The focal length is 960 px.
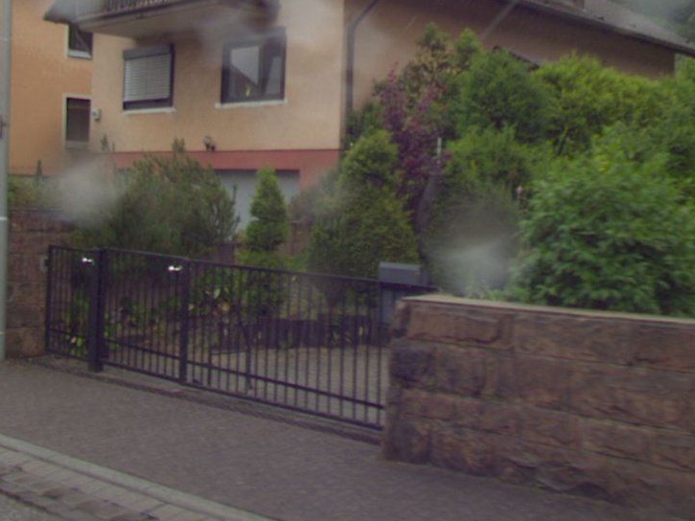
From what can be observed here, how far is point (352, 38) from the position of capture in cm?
1696

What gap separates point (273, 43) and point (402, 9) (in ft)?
8.45

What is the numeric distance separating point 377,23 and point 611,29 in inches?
285

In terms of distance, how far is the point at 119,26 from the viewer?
65.0 feet

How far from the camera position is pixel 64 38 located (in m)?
28.4

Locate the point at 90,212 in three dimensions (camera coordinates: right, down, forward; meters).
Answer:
(-2.82, -0.51, 10.39)

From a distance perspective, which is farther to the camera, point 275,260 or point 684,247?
point 275,260

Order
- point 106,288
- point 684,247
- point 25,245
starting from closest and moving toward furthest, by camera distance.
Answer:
1. point 684,247
2. point 25,245
3. point 106,288

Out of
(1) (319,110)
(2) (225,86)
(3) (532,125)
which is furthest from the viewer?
(2) (225,86)

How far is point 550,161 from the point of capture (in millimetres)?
12979

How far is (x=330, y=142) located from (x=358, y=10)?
241 centimetres

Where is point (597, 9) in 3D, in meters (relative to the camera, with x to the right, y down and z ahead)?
(6.35, -6.22, 24.10)

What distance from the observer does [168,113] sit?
2070cm

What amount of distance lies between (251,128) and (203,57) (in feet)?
7.26

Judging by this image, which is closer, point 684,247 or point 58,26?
point 684,247

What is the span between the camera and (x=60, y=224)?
32.1ft

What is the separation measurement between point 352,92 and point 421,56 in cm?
164

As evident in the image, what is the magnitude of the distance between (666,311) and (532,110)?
9.65 metres

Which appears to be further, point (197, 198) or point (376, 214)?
point (197, 198)

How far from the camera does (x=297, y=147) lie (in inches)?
700

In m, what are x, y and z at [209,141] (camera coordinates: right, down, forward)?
(-2.86, -2.39, 19.51)

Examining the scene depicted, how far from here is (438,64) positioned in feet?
52.8

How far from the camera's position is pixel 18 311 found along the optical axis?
950cm
